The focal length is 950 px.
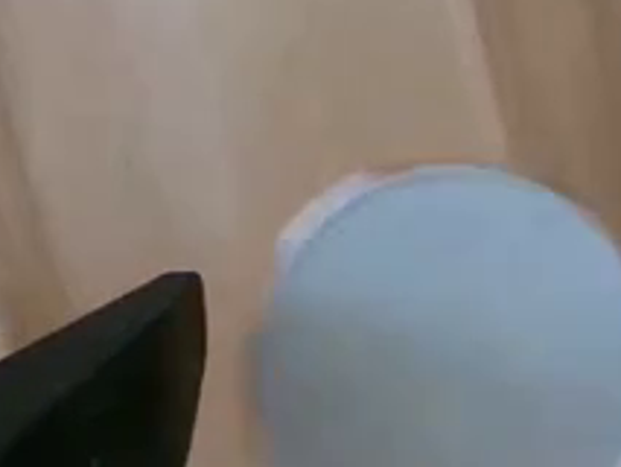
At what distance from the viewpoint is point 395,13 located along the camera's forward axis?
6.74 inches

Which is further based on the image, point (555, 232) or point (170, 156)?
point (170, 156)

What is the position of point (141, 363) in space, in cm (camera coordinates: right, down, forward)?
(-1.5, 1.2, 9.0)

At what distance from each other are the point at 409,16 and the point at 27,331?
0.087m

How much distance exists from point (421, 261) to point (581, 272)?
18 mm

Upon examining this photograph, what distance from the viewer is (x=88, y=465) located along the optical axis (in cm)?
8.1

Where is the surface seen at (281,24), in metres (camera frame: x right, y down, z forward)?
(-0.005, -0.038, 0.171)

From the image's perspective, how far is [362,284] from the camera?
10.8 centimetres

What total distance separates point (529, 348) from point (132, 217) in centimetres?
8.7

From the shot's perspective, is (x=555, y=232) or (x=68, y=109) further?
(x=68, y=109)

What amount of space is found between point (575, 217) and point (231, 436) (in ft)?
0.283

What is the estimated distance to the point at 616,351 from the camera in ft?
0.344

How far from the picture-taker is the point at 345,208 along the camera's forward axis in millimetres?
109

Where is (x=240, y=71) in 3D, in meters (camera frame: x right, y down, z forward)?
(-0.012, -0.029, 0.171)

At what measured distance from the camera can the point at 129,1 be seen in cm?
17.1

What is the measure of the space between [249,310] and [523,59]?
0.068m

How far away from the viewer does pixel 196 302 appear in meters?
0.109

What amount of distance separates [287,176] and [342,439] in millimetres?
73

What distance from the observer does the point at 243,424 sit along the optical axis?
17.0 centimetres

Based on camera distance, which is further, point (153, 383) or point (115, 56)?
point (115, 56)

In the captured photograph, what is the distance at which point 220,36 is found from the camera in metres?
0.171
